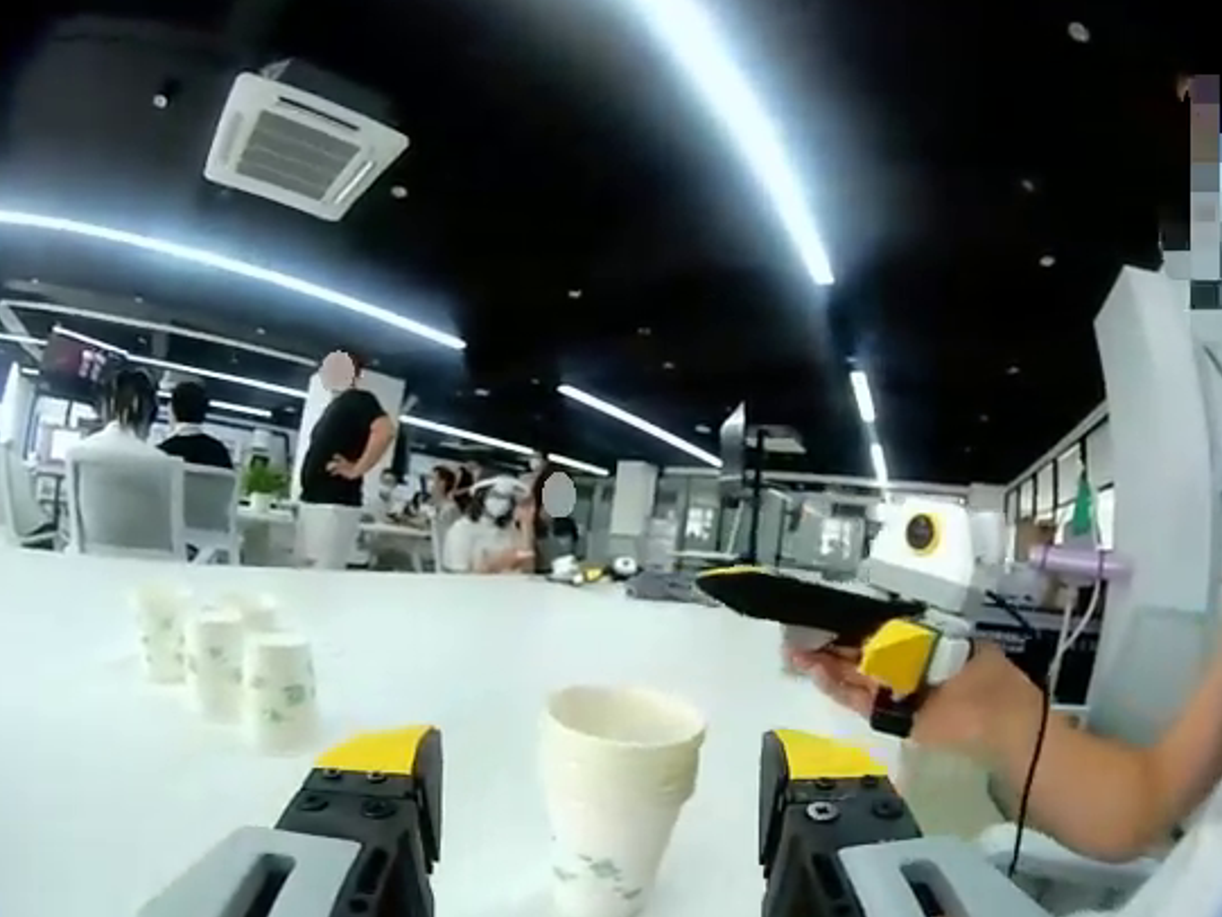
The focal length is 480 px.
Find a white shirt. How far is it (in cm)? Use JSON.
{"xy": [473, 540], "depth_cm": 188.9}
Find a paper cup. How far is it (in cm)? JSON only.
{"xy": [278, 687], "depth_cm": 25.4}
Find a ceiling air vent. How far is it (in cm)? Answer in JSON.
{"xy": [297, 172], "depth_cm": 151.0}
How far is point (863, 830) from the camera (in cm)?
5.8
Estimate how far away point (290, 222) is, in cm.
227.8
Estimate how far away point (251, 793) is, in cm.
19.8
